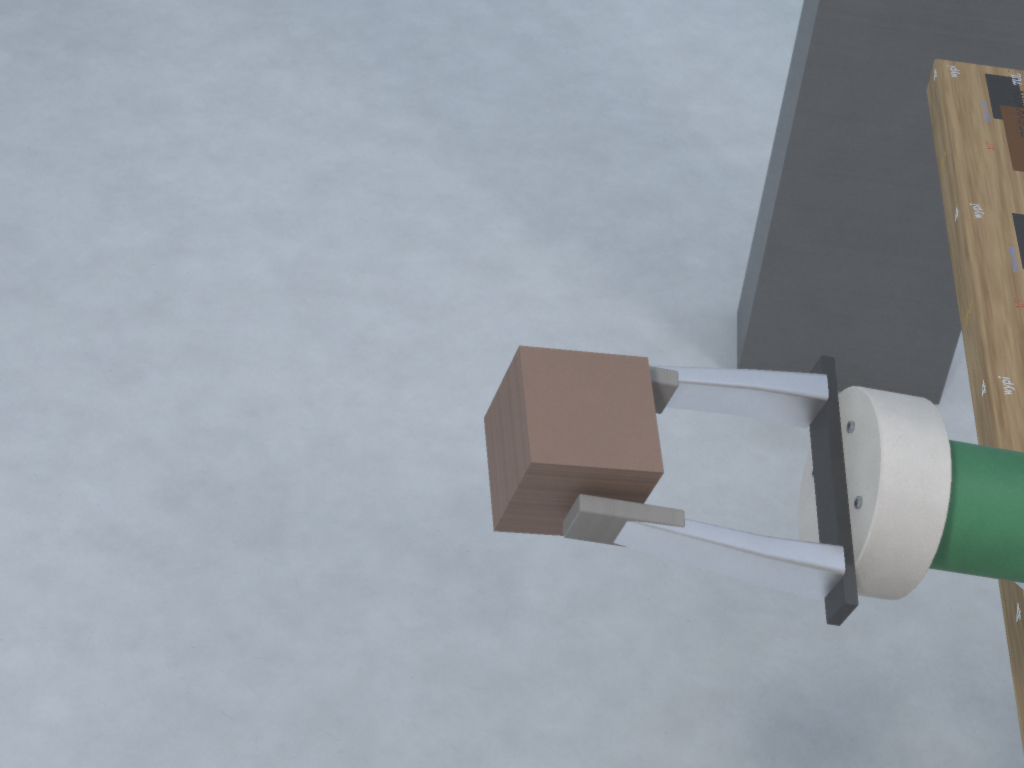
Find the depth of the cube located at (569, 436). Measure in meters. Answer in JSON.
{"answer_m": 0.73}

How far does the camera sit from the spot at pixel (918, 115) (meters)? Answer in JSON.
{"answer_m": 2.22}

How far would I have to move to get from the spot at pixel (366, 610) to the cube located at (569, 436) in a straight line (meters)? Answer in JSON.
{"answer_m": 1.38}

What's the distance from my viewpoint to the spot at pixel (6, 356) (meters)? Answer in JSON.
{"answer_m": 2.35}

How much further from the camera does the spot at pixel (585, 160) appear to be than the spot at pixel (954, 334) (meters)? Answer in JSON.
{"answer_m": 0.43}

The spot at pixel (155, 714) or the spot at pixel (334, 175): which one is farther away from the camera? Answer in JSON.
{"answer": "spot at pixel (334, 175)"}

Give me the direct distance from the spot at pixel (918, 115) to the spot at pixel (334, 175). Measure in meters. Answer in JSON.
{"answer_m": 0.85}

